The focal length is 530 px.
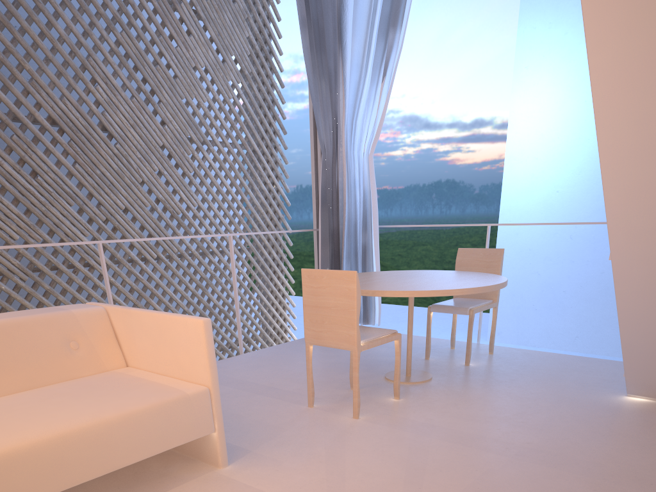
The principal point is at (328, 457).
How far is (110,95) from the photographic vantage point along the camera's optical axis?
3.22 m

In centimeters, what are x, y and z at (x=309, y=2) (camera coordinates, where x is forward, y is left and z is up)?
(200, 7, 173)

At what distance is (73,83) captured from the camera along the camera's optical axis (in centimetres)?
302

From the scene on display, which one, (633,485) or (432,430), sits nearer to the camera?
(633,485)

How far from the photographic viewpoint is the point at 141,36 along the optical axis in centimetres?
331

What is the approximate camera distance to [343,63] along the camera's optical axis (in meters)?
2.22

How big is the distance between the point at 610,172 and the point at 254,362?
58.8 inches

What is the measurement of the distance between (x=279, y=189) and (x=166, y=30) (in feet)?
5.42

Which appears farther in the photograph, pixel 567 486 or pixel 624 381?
pixel 624 381

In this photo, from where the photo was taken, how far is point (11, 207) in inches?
114

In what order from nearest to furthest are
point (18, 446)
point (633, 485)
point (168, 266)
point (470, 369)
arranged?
1. point (18, 446)
2. point (633, 485)
3. point (470, 369)
4. point (168, 266)

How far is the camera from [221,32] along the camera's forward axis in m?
3.80

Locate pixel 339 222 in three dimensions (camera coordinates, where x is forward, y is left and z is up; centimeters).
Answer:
(245, -5, 110)

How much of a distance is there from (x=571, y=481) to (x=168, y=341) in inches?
37.4

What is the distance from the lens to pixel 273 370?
2047 millimetres

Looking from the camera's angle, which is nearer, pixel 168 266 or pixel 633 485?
pixel 633 485

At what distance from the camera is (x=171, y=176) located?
3710 mm

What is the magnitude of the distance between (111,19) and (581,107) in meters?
6.13

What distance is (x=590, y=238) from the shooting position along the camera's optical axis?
7.24 m

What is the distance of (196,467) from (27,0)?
4518 millimetres

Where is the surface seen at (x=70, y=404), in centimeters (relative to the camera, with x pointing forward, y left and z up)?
(104, 51, 11)

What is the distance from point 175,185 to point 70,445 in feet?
11.3

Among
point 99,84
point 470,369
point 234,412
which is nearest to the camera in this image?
point 234,412
